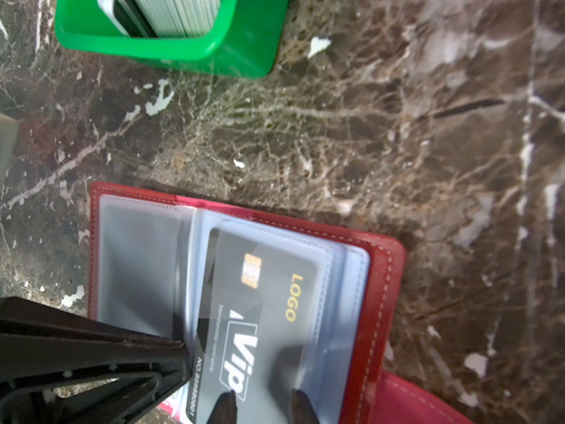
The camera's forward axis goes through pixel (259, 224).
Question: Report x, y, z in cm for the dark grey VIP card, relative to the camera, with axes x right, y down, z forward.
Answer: (-0.1, 2.3, 10.6)

